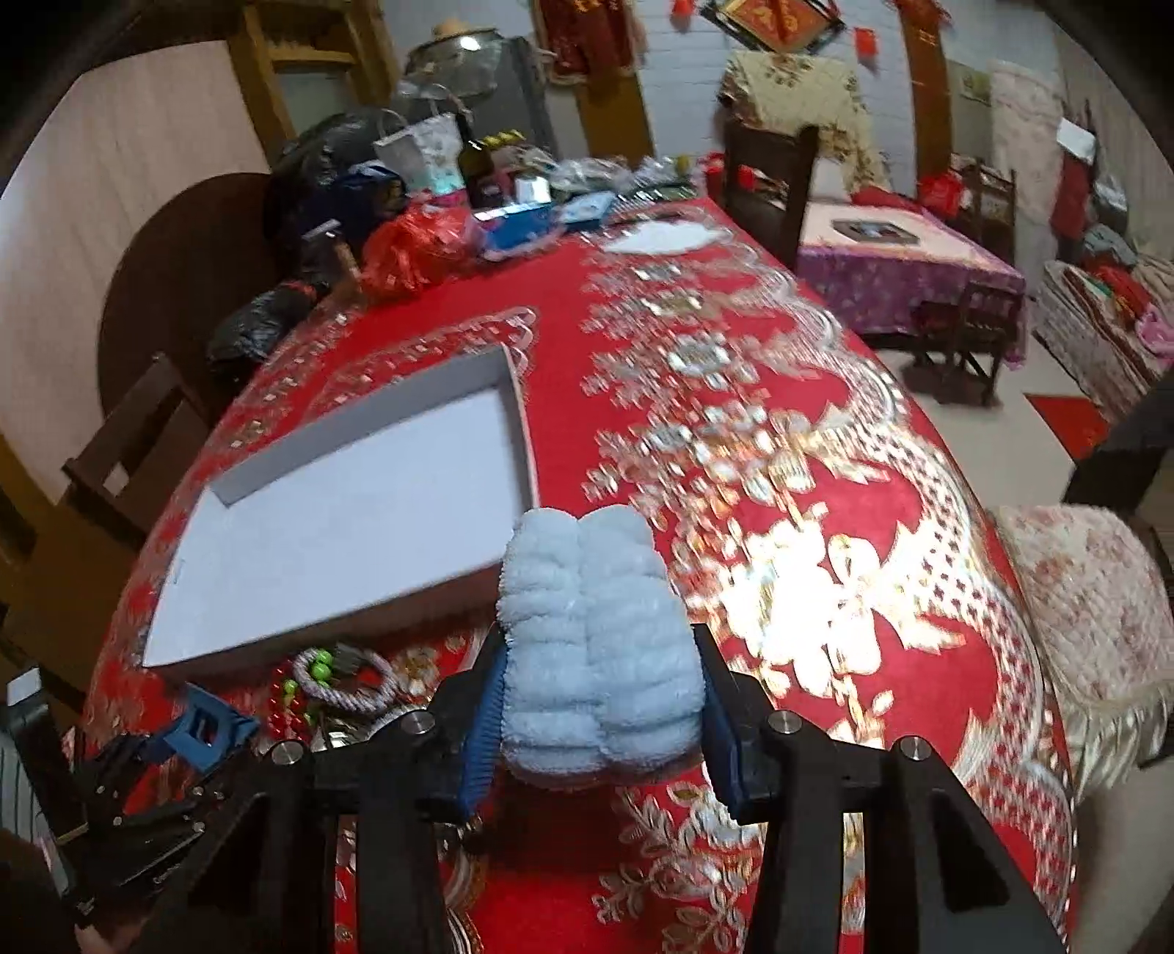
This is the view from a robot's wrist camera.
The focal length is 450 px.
### Estimate where the fluffy pale blue scrunchie is relative to the camera in 3D, returning x, y, z in inches with axes x right, y down, z forward.
[0.1, 1.4, 3.7]

